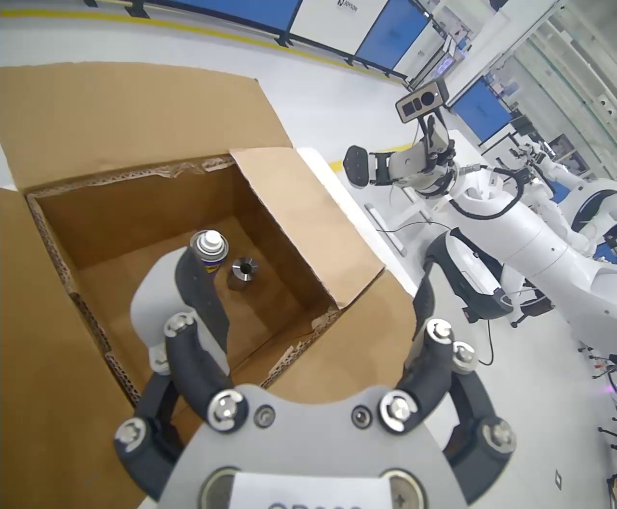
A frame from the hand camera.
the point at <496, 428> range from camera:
6.2 centimetres
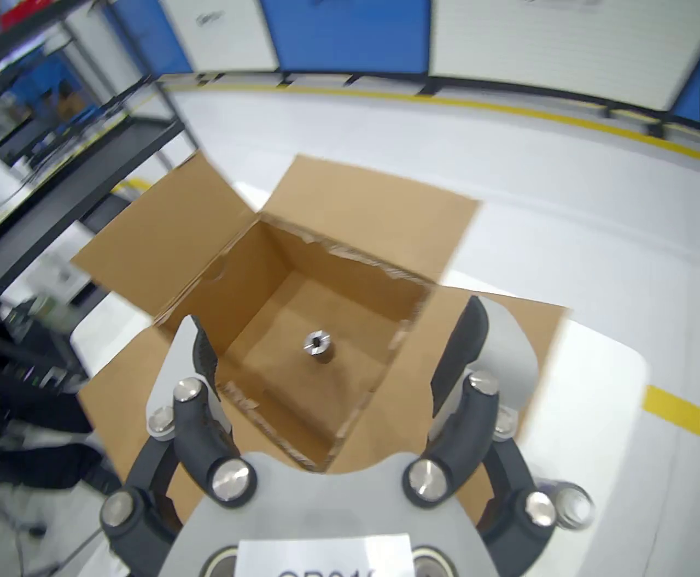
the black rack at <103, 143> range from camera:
77.7 centimetres
